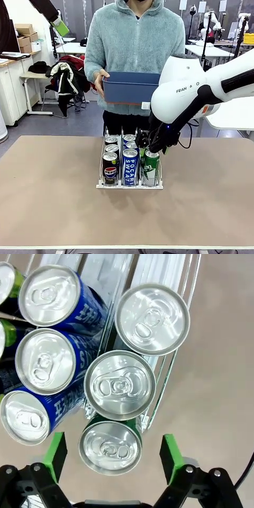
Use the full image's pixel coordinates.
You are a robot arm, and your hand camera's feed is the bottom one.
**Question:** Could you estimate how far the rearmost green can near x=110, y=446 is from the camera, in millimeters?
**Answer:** Around 150 millimeters

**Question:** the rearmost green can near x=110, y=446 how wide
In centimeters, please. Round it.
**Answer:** Around 5 centimeters

